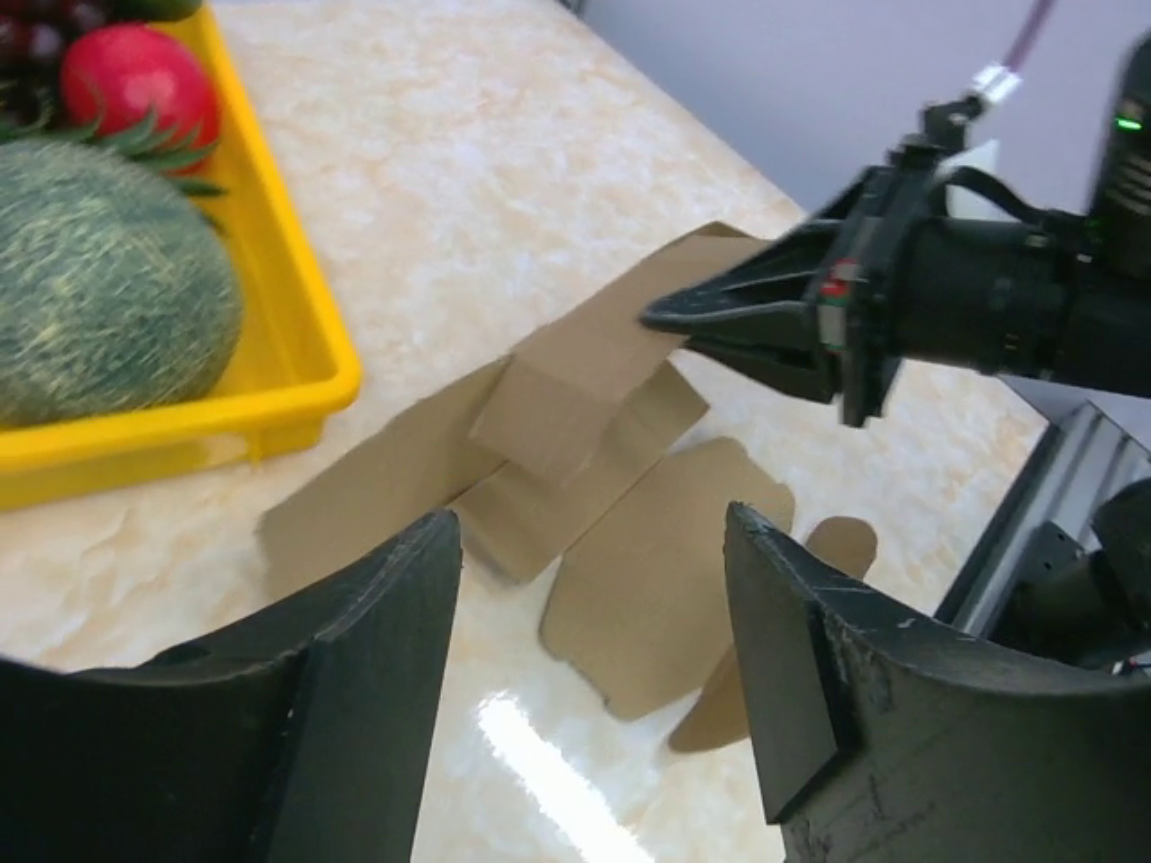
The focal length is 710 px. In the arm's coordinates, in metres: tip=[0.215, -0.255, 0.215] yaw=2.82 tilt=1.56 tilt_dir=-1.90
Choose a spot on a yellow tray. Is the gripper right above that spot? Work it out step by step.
Yellow tray: pixel (277, 349)
Going straight down, the gripper lands at: (429, 760)
Gap right in the image ≈ -0.115 m
Gap up in the image ≈ 0.200 m
Image right, in the arm's axes = (cos(yaw), sin(yaw)) = (cos(2.82), sin(2.82)) = (-0.949, 0.316)
Image up, in the arm's axes = (-sin(yaw), cos(yaw)) = (-0.316, -0.949)
Move = gap right * image right + gap up * image up = -0.115 * (-0.949, 0.316) + 0.200 * (-0.316, -0.949) = (0.046, -0.226) m
Target = tip + move = (0.215, -0.255) + (0.046, -0.226) = (0.261, -0.481) m
Distance to move = sqrt(0.046^2 + (-0.226)^2) = 0.231 m
Lined up (within 0.02 m)? 0.231 >= 0.02, so no
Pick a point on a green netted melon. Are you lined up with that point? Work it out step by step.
Green netted melon: pixel (121, 306)
Going straight down, the gripper lands at: (429, 760)
Gap right in the image ≈ -0.148 m
Gap up in the image ≈ 0.115 m
Image right, in the arm's axes = (cos(yaw), sin(yaw)) = (cos(2.82), sin(2.82)) = (-0.949, 0.316)
Image up, in the arm's axes = (-sin(yaw), cos(yaw)) = (-0.316, -0.949)
Move = gap right * image right + gap up * image up = -0.148 * (-0.949, 0.316) + 0.115 * (-0.316, -0.949) = (0.104, -0.156) m
Target = tip + move = (0.215, -0.255) + (0.104, -0.156) = (0.319, -0.411) m
Distance to move = sqrt(0.104^2 + (-0.156)^2) = 0.187 m
Lined up (within 0.02 m)? 0.187 >= 0.02, so no
